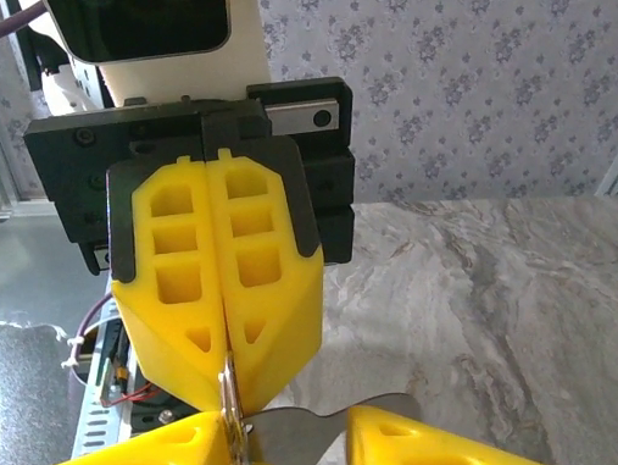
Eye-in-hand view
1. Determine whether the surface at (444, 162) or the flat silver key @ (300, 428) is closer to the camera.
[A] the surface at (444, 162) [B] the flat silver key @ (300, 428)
B
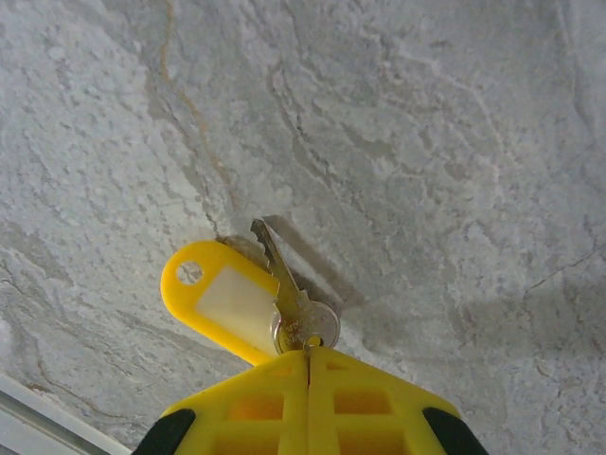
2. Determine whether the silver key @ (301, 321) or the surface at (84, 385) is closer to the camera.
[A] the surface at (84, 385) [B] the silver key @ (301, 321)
B
